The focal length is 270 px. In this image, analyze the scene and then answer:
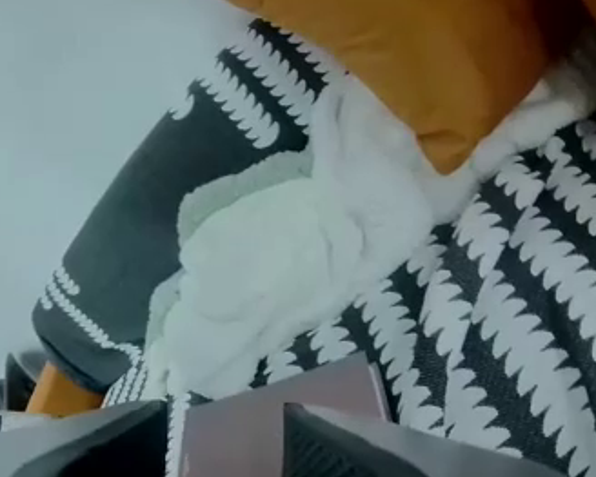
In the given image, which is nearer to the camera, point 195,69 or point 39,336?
point 195,69

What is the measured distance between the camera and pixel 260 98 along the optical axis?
39.2 cm

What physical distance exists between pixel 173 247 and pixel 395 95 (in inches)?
16.18

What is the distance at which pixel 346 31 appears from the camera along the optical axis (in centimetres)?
25.7

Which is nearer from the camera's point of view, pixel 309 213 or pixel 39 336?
pixel 309 213

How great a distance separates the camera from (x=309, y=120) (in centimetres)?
40.7

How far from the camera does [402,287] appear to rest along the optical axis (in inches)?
11.35

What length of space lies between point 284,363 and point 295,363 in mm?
15

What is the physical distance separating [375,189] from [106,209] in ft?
1.556

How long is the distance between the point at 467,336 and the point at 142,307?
0.568 metres

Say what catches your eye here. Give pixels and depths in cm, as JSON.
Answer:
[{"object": "book", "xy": [264, 463], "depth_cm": 22.3}]

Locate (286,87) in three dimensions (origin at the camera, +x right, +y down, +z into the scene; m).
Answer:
(-0.010, -0.222, 0.389)

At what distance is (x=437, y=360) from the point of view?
0.197 m

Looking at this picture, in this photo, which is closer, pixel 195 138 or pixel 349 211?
pixel 349 211

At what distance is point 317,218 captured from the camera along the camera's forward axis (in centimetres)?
34.1

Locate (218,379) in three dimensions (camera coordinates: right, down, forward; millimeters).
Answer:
(-94, 179, 309)

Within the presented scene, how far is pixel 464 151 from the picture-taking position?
273mm

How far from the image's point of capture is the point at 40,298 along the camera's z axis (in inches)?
19.95
